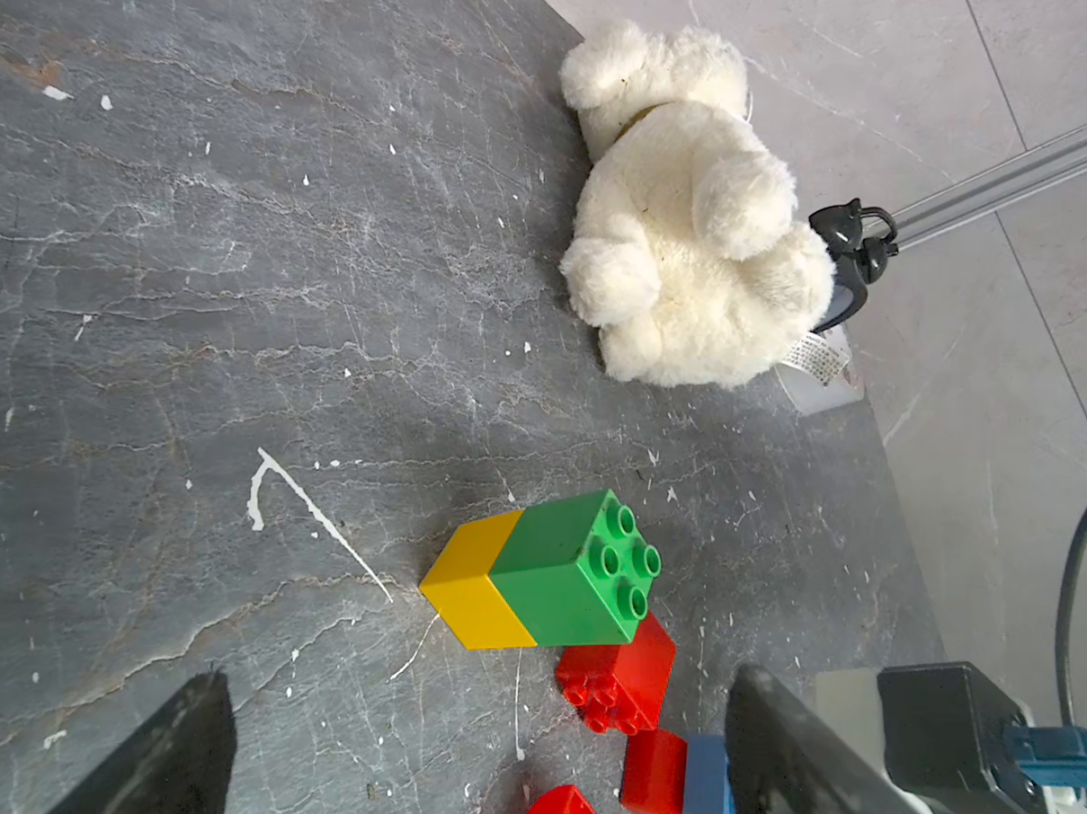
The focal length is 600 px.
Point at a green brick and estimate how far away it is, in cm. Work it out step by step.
Position in the image: (574, 568)
Edge pixels: (533, 507), (629, 641)
Apparent size = sqrt((629 - 533)^2 + (641 - 507)^2) = 165 px
Physical size ≈ 5.1 cm
Depth = focal length * physical size / apparent size = 600 * 5.1 / 165 = 18.5 cm
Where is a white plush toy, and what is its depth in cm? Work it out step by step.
Position in the image: (699, 276)
Edge pixels: (593, 36), (745, 380)
Apparent size = sqrt((745 - 593)^2 + (380 - 36)^2) = 376 px
Physical size ≈ 22.5 cm
Depth = focal length * physical size / apparent size = 600 * 22.5 / 376 = 35.9 cm
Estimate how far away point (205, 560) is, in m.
0.182
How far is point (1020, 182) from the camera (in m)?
0.719
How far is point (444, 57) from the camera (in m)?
0.353
